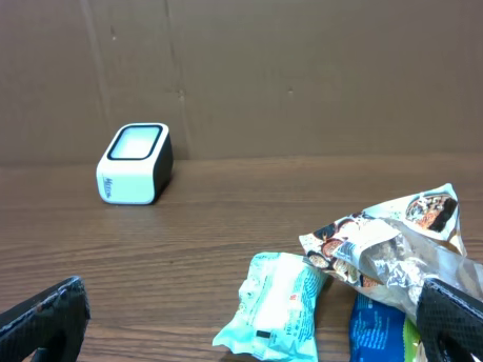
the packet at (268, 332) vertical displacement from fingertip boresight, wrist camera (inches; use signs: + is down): 6
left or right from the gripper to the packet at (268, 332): right
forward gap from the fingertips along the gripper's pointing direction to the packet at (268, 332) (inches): 4
